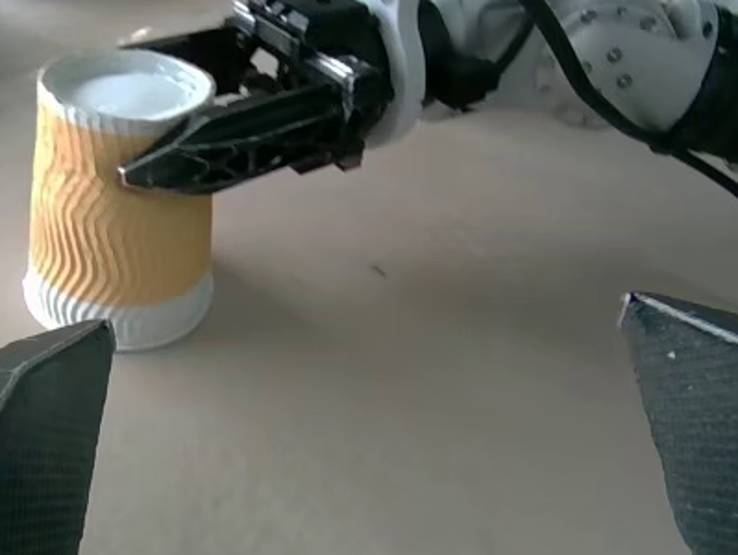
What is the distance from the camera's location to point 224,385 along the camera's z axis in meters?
0.242

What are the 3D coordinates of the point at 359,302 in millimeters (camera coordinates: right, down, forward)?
(-4, 10, 295)

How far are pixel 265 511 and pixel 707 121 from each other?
233mm

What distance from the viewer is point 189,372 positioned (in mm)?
243

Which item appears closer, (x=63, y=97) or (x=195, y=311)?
(x=63, y=97)

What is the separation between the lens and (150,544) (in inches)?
7.46

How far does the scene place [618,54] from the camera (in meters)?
0.293

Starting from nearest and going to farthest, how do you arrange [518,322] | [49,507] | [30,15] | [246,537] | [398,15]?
[49,507]
[246,537]
[398,15]
[518,322]
[30,15]

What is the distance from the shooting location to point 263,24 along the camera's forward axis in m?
0.270

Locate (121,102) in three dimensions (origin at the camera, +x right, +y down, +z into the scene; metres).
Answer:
(-0.077, -0.054, 0.221)

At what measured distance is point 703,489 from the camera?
80 mm

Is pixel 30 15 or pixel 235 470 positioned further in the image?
pixel 30 15

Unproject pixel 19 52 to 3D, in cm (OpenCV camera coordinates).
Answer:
(-20.2, -13.1, 40.7)

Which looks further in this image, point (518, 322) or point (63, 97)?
point (518, 322)

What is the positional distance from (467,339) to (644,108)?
11.8cm

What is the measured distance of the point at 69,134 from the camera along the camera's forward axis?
21.1cm

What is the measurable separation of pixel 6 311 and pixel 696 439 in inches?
9.12

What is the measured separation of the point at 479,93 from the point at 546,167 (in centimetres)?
14.9

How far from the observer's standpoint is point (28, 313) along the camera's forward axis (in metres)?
0.247

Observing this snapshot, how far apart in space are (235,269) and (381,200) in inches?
3.84

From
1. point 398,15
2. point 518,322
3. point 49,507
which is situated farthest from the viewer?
point 518,322

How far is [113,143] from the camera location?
0.693 feet

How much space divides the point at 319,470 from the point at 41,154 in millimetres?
133
